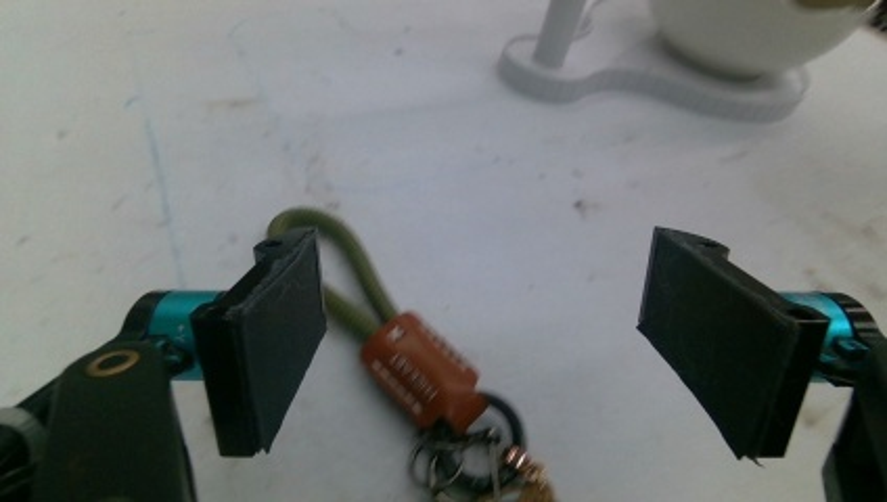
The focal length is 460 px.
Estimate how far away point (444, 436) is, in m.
0.133
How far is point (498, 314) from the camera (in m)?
0.172
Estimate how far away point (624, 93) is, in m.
0.302
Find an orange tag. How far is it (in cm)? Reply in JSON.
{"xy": [419, 371], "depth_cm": 13.6}
